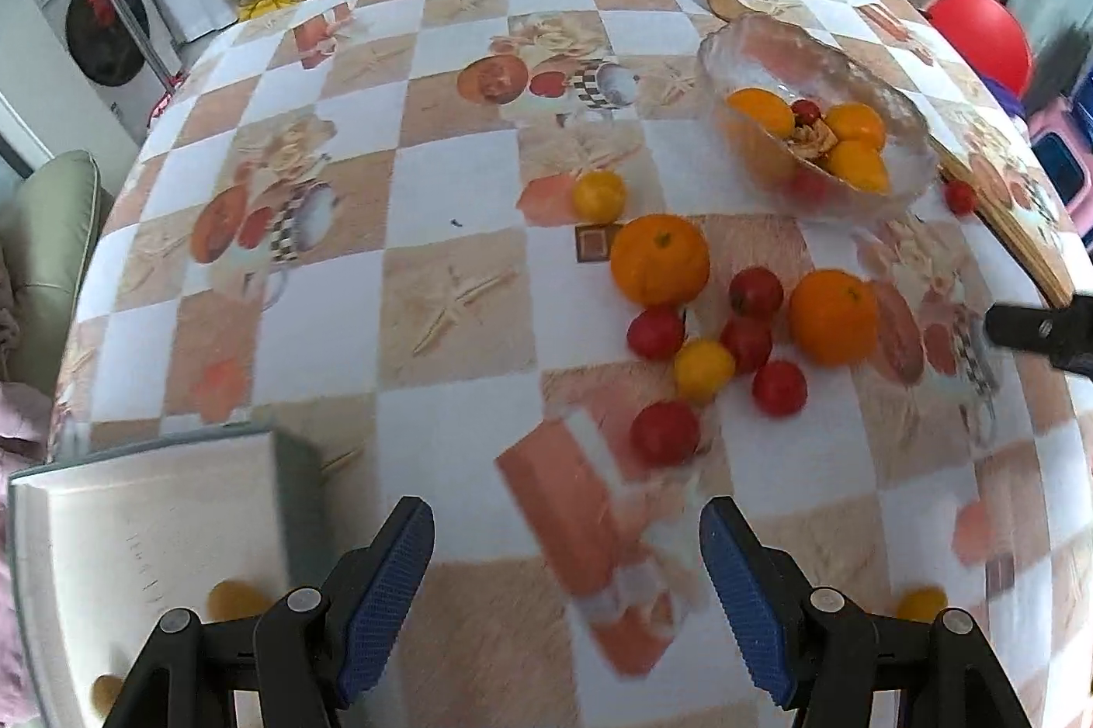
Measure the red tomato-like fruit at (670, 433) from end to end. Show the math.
True size ≈ 2.3 cm
Edge pixels: (630, 433), (699, 433)
Size in the image = 699 - 630 = 69 px
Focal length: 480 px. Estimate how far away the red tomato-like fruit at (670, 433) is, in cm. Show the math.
Distance from the camera = focal length * true size / size in the image = 480 * 2.3 / 69 = 16.0 cm
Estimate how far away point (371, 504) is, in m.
0.161
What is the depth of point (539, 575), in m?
0.153
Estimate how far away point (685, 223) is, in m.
0.166
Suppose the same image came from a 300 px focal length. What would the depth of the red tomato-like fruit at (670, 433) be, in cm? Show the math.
Distance from the camera = focal length * true size / size in the image = 300 * 2.3 / 69 = 10.0 cm
